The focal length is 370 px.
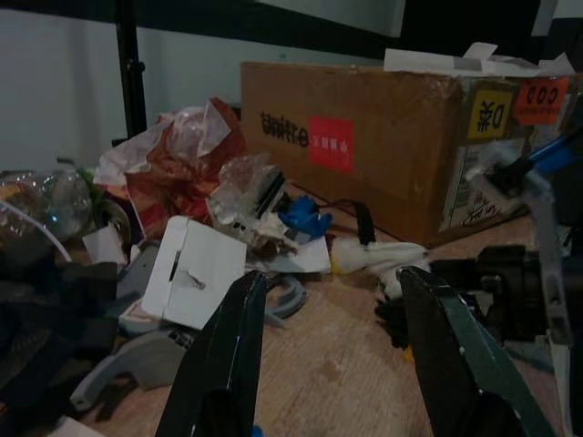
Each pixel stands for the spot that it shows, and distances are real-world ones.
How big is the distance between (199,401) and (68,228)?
30.0 cm

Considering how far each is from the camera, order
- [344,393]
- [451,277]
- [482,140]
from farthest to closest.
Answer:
1. [482,140]
2. [451,277]
3. [344,393]

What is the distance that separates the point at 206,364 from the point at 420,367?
0.052 metres

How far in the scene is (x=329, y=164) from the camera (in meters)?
0.470

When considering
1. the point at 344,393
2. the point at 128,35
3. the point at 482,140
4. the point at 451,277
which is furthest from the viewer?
the point at 128,35

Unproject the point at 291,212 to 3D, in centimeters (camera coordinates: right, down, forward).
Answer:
(-0.6, -0.5, 36.7)

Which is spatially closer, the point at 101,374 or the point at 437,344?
the point at 437,344

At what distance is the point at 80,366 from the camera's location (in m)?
0.191

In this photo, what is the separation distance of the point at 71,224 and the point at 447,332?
319 mm

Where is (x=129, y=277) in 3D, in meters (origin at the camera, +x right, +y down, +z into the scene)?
(-0.131, 0.046, 0.286)

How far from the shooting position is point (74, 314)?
0.615 ft

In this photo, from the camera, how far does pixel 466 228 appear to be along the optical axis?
422 mm

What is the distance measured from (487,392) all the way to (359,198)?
0.385 metres

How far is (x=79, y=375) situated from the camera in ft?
0.625

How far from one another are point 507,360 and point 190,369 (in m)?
0.060

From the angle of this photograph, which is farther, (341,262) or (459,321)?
(341,262)

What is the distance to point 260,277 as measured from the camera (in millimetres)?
102

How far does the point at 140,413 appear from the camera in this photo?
0.652 ft

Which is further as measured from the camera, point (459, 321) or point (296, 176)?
point (296, 176)

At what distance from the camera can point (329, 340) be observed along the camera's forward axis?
26.0cm

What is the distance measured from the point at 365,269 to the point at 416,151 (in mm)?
140

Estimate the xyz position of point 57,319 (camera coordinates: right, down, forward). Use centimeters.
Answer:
(-11.6, 4.9, 17.6)

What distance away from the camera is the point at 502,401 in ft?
0.208
